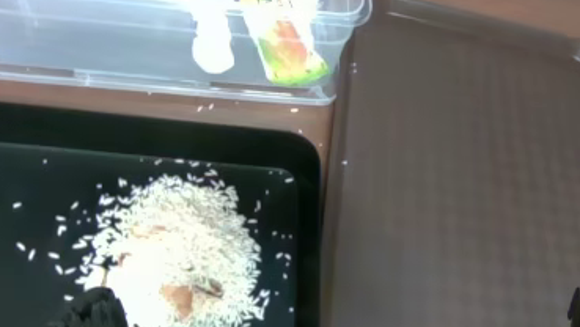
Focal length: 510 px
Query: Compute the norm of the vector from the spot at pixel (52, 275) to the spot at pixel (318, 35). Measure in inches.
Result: 9.5 in
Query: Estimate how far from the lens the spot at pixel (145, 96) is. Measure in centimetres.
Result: 42.3 cm
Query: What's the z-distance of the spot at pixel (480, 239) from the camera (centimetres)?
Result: 39.9 cm
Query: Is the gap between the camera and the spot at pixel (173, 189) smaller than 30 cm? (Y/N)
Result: N
